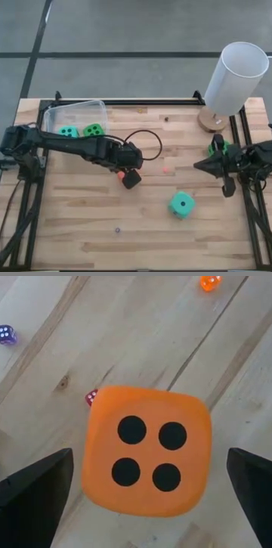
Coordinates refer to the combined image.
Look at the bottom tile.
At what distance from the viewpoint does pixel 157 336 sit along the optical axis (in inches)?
9.02

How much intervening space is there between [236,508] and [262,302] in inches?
7.79

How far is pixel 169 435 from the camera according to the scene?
0.486 feet

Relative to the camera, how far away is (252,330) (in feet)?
0.768

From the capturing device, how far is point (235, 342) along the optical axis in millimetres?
233

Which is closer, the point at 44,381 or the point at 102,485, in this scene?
the point at 102,485

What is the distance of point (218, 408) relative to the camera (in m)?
0.231

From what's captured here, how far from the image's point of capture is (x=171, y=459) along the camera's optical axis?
0.485 feet

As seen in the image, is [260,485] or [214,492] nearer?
[260,485]

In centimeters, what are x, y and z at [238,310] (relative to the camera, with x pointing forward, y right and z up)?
(23.4, 9.7, 9.6)

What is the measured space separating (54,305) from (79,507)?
7.41 inches

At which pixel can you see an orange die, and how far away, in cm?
(146, 451), 14.7 cm

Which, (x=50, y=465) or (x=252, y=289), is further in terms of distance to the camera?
(x=252, y=289)

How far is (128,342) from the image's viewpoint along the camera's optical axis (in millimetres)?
227

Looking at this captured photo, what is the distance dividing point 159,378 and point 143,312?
2.53 inches

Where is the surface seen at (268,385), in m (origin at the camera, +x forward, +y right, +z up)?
(0.234, 0.125, 0.025)

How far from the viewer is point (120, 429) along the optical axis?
14.7 centimetres

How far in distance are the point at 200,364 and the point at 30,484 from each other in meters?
0.197
